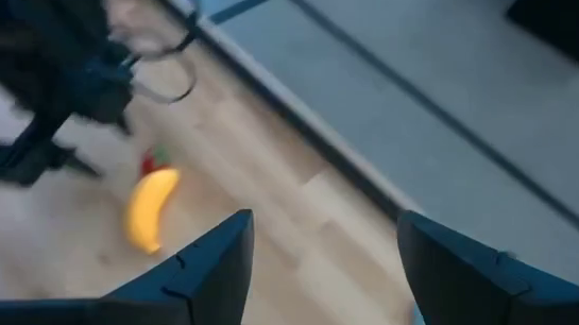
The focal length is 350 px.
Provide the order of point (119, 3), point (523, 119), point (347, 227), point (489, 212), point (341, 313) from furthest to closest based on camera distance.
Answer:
1. point (523, 119)
2. point (489, 212)
3. point (119, 3)
4. point (347, 227)
5. point (341, 313)

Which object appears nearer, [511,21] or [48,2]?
[48,2]

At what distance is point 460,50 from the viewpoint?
2.016m

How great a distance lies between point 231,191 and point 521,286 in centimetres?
39.5

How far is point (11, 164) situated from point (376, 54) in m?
1.838

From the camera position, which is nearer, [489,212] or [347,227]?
[347,227]

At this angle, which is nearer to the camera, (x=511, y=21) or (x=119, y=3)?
(x=119, y=3)

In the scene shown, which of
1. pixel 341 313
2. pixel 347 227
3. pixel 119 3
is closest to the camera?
pixel 341 313

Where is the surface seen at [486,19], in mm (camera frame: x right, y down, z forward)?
(1288, -936, 2210)

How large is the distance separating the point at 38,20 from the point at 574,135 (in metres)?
2.357

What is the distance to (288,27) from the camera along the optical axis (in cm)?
187.7

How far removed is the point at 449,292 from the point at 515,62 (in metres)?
2.475

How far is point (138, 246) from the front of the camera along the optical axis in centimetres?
39.1

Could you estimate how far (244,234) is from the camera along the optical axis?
8.9 cm

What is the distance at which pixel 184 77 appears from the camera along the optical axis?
0.514m

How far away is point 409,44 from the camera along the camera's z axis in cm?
197.0

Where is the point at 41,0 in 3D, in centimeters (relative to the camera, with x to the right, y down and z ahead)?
(-15.8, -10.3, 22.6)

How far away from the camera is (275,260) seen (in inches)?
15.91

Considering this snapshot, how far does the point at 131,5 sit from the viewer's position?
1.866 ft

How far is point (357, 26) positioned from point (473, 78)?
0.722m

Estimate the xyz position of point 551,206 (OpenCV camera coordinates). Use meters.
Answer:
(1.243, 0.209, 1.577)

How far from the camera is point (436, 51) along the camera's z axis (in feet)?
6.482

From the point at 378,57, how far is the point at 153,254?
1751 mm
